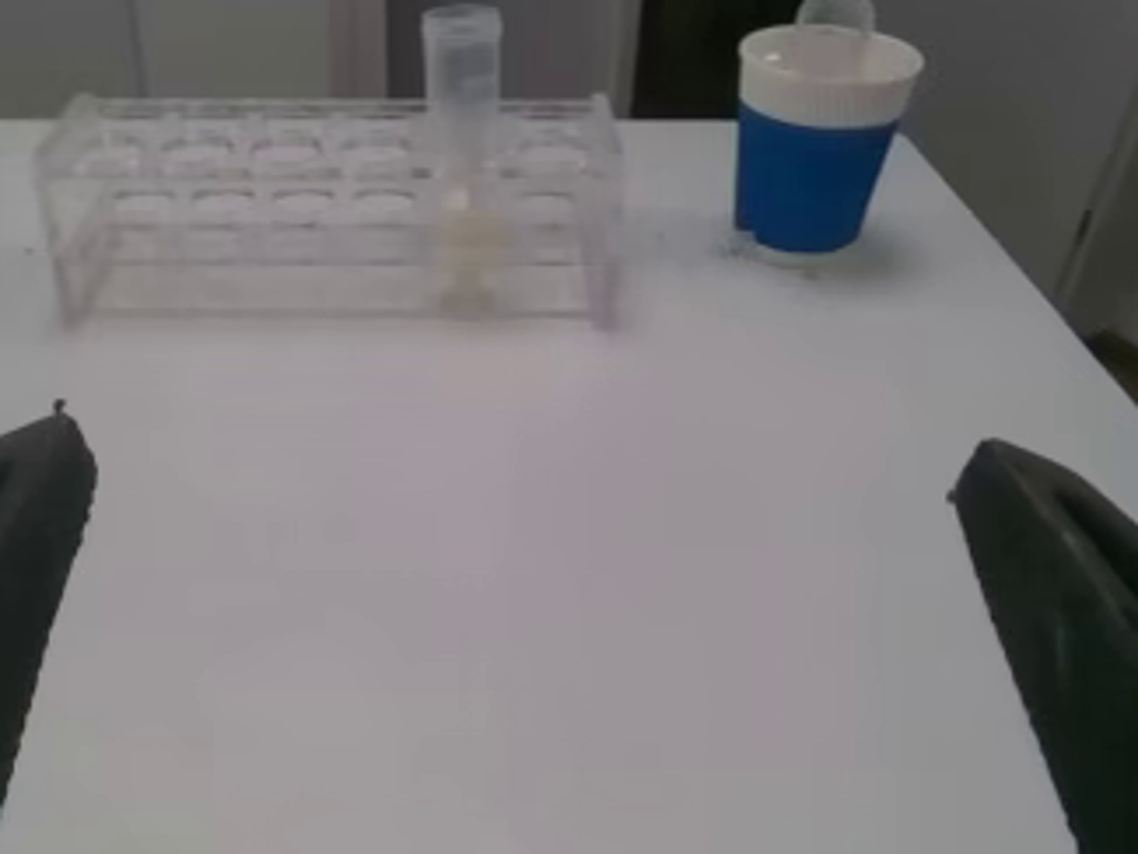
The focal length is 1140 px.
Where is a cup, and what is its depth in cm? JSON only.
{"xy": [831, 71], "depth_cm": 48.9}
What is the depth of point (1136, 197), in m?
1.552
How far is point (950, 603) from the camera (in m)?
0.355
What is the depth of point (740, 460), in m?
0.412
